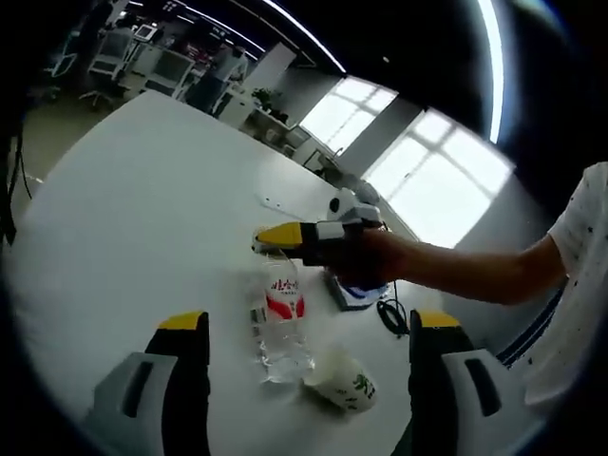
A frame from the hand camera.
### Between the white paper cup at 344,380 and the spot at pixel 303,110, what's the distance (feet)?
17.2

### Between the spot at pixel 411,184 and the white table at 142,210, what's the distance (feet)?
9.8

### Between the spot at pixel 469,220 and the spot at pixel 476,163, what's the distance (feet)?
2.7

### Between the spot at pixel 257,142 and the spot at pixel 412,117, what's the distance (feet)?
9.6

